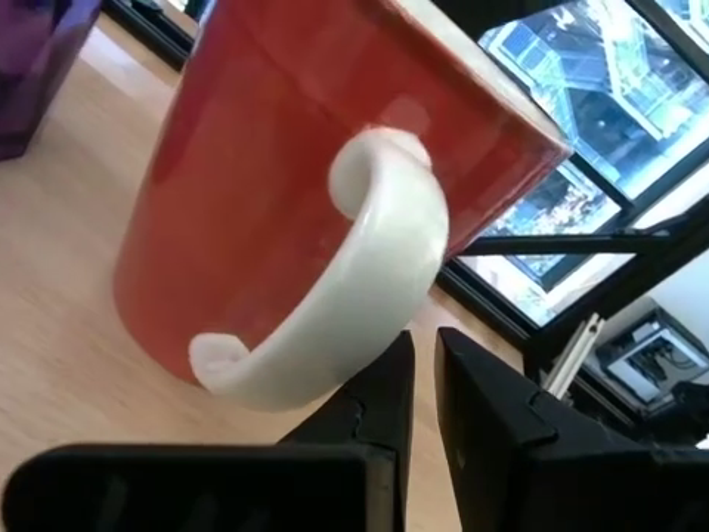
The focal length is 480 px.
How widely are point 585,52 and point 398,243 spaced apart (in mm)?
3288

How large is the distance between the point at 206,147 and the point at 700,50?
132.47 inches

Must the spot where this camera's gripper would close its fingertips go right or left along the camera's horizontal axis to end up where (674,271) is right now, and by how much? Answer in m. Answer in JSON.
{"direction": "right", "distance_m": 0.352}

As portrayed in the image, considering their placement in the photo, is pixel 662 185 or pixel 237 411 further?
pixel 662 185

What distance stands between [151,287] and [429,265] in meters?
0.084

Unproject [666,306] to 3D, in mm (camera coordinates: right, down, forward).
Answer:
(1930, 251, 2872)

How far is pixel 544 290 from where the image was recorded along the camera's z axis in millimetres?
3219

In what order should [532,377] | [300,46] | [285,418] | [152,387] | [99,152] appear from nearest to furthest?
[300,46], [152,387], [285,418], [99,152], [532,377]

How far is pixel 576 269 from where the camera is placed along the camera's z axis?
121.70 inches

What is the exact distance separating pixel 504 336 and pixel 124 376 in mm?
571

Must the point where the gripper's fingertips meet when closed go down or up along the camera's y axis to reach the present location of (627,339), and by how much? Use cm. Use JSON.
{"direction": "down", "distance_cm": 45.5}

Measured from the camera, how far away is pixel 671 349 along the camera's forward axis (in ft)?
9.438

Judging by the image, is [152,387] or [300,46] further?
[152,387]

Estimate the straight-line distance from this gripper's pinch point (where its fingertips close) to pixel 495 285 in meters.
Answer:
0.590

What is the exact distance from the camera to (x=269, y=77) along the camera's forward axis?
0.086 meters

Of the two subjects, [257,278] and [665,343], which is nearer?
[257,278]

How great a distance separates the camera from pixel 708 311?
9.138 feet

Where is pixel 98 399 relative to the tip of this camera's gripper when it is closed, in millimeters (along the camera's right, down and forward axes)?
(-81, 15, 18)

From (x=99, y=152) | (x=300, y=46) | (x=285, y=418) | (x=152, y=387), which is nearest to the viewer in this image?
(x=300, y=46)

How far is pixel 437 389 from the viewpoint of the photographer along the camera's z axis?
0.085 metres

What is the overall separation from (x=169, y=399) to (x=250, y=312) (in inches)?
1.80

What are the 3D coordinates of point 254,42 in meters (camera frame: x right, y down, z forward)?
(-0.017, -0.039, 0.084)

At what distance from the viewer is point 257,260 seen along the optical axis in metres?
0.107

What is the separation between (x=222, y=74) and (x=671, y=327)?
345.7 cm

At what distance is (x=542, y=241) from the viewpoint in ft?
1.871

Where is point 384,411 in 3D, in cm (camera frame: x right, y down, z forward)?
(0.4, 2.0, 6.7)

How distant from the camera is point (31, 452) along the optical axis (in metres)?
0.110
